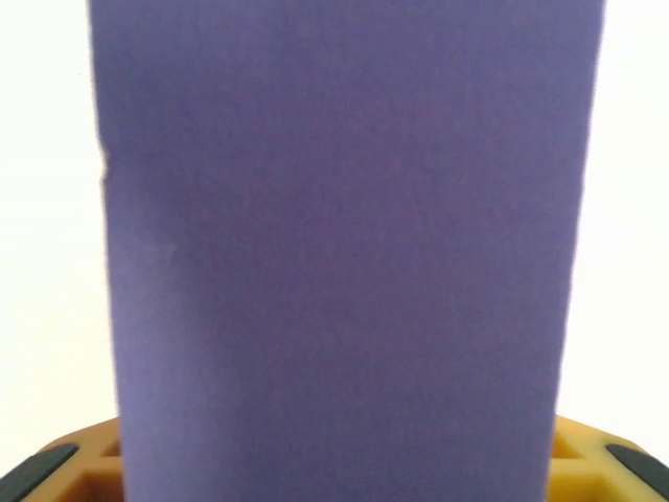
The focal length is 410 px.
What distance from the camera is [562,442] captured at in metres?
0.07

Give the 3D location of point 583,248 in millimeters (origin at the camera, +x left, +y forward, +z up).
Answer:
(-145, 238, 1)

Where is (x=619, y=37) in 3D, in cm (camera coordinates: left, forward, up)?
(-14.7, 21.1, 11.1)

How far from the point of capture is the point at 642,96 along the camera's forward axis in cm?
23.3

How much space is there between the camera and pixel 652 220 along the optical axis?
0.27 m

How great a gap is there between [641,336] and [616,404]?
0.181ft

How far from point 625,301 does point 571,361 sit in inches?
2.46

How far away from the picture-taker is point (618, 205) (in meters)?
0.25

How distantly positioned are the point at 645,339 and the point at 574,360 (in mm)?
93

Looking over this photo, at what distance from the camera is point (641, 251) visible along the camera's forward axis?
10.73 inches

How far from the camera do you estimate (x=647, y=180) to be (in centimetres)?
25.6

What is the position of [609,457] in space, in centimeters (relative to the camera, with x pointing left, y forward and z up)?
(-4.1, 6.1, -3.1)

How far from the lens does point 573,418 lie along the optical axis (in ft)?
0.91

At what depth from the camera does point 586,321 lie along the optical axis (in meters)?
0.26

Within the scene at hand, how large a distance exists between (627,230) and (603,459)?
0.819 ft

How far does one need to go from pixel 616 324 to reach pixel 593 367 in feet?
0.11

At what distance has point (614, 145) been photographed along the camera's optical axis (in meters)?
0.23
